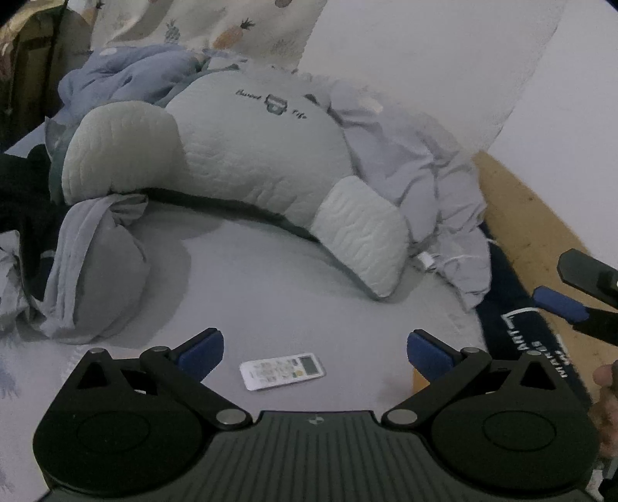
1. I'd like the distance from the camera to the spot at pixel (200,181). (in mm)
Maybe 512 millimeters.
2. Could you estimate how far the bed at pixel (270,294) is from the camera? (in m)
Depth: 0.527 meters.
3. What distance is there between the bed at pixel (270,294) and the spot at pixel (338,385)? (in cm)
20.5 centimeters
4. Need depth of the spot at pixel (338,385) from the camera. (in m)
Roughly 0.448 meters from the viewpoint.
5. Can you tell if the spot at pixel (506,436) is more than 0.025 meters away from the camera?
yes
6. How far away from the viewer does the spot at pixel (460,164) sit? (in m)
Around 1.043 meters.
